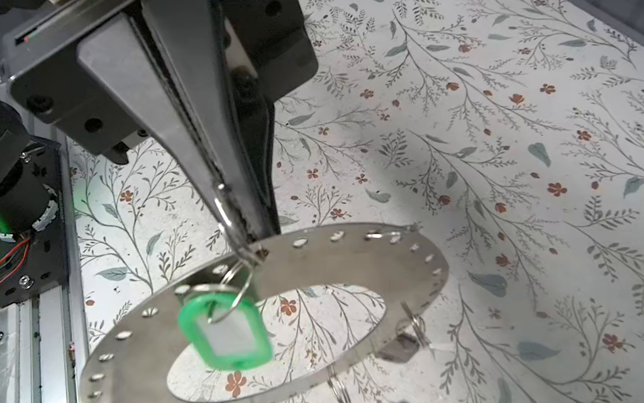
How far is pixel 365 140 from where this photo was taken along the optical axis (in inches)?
19.47

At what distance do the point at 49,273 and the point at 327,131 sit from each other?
12.92 inches

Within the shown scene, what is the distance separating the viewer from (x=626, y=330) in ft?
1.157

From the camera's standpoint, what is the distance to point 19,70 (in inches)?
4.99

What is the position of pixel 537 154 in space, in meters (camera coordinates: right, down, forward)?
(0.228, -0.048, 0.458)

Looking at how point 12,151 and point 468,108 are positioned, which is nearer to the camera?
point 12,151

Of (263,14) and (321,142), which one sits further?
(321,142)

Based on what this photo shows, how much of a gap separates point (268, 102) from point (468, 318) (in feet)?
0.919

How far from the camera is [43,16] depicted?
14.0 cm

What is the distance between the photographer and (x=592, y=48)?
54.5cm

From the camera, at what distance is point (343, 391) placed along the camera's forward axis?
345 mm

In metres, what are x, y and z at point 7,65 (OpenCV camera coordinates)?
(-0.102, -0.042, 0.132)

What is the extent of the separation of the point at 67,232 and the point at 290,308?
0.269m

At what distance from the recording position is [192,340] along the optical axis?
0.382ft

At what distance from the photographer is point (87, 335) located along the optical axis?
1.290ft

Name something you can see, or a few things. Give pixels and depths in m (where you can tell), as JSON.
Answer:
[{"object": "green tag", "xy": [228, 333], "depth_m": 0.118}, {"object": "counter", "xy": [639, 210], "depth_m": 0.411}, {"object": "keyring", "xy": [377, 269]}]

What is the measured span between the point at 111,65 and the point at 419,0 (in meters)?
0.614

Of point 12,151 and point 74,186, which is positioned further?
point 74,186
